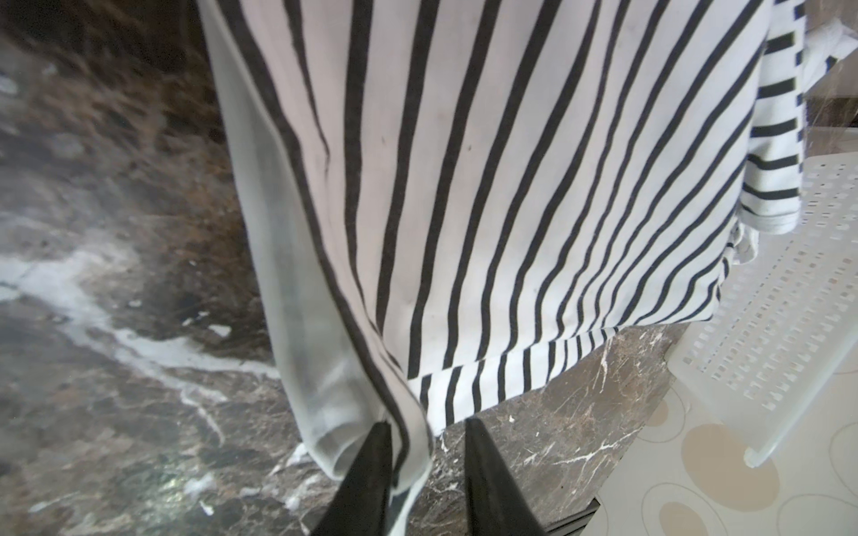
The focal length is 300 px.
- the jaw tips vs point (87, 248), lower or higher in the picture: lower
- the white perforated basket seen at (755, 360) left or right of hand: right
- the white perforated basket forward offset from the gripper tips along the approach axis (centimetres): 17.4
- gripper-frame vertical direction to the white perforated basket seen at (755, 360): down
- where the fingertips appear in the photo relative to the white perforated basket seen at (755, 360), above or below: below
